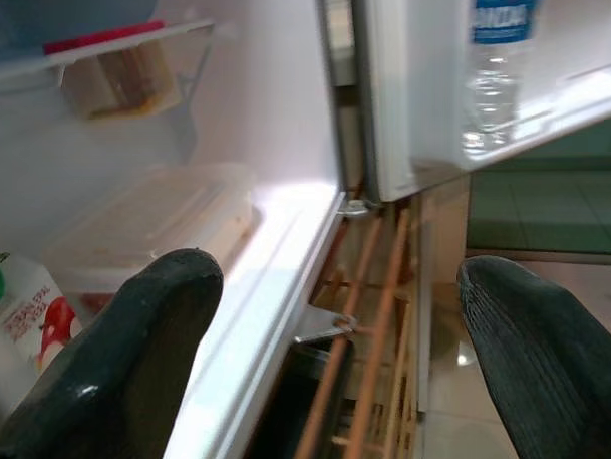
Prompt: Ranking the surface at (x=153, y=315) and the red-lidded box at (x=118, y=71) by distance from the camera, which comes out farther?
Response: the red-lidded box at (x=118, y=71)

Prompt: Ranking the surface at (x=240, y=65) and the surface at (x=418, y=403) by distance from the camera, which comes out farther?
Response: the surface at (x=418, y=403)

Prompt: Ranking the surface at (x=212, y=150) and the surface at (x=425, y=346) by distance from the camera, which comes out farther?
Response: the surface at (x=425, y=346)

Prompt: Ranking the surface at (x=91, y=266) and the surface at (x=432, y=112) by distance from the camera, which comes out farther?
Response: the surface at (x=432, y=112)

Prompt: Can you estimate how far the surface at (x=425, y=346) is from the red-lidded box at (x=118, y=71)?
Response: 704 millimeters

